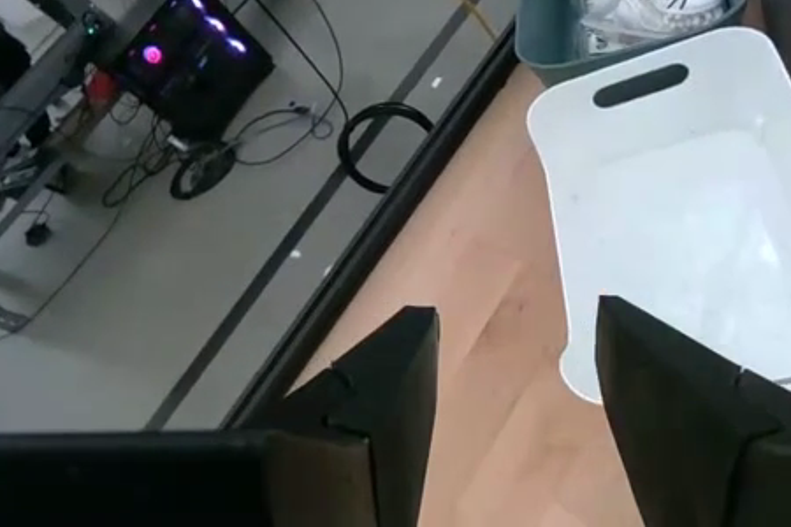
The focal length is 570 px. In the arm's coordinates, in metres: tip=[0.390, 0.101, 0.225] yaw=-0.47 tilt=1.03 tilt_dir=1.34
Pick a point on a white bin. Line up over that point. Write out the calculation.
White bin: pixel (712, 238)
Where the gripper would land: (660, 507)
Gap right in the picture ≈ 0.059 m
Gap up in the picture ≈ 0.139 m
Picture right, in the arm's axes = (cos(yaw), sin(yaw)) = (cos(-0.47), sin(-0.47)) = (0.892, -0.453)
Picture up, in the arm's axes = (-sin(yaw), cos(yaw)) = (0.453, 0.892)
Move = gap right × picture right + gap up × picture up = 0.059 × (0.892, -0.453) + 0.139 × (0.453, 0.892) = (0.116, 0.097) m
New position = tip + move = (0.390, 0.101) + (0.116, 0.097) = (0.506, 0.198) m
Length of the move = √(0.116² + 0.097²) = 0.151 m
Lined up already (within 0.02 m)? 0.151 ≥ 0.02, so no
